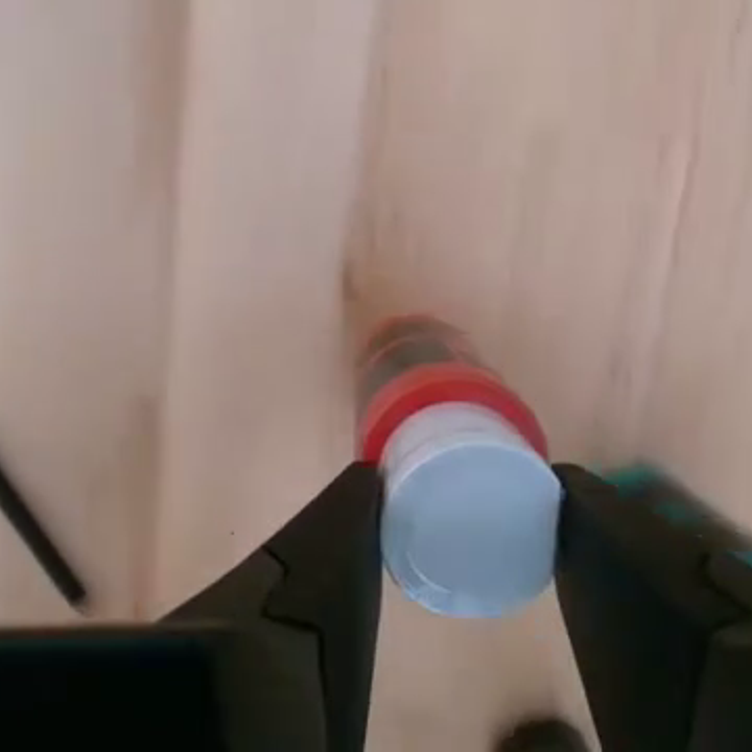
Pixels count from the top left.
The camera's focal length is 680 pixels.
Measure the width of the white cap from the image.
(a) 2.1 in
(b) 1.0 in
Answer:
(b)
